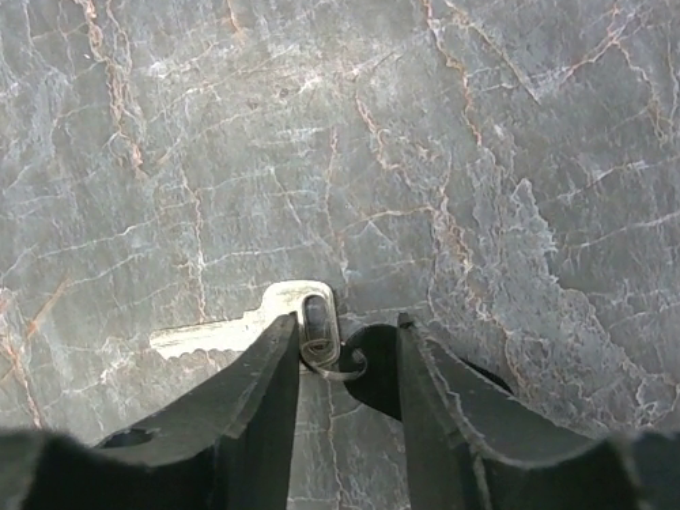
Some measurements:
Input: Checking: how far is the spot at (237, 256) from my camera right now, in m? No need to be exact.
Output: Roughly 0.16 meters
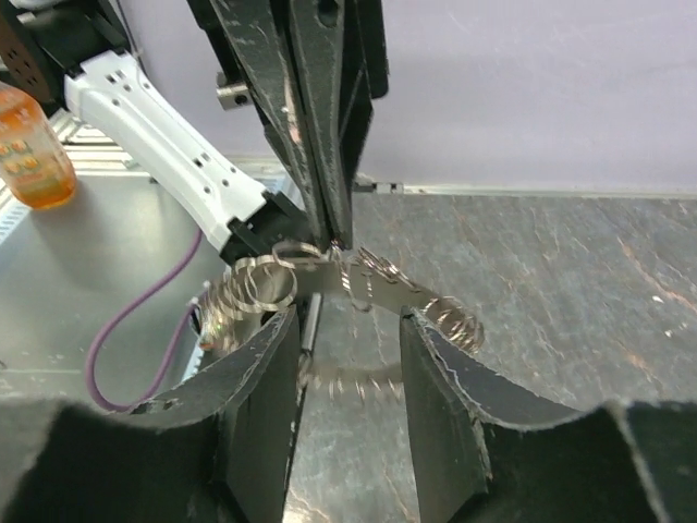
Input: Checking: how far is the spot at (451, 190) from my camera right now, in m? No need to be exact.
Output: Roughly 0.69 meters
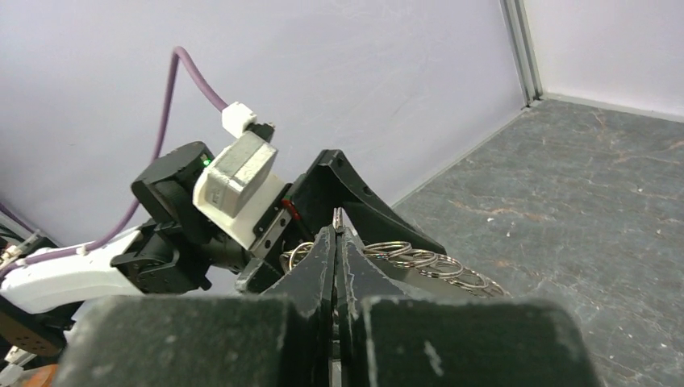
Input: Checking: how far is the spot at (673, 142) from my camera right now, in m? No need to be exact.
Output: Roughly 0.52 meters
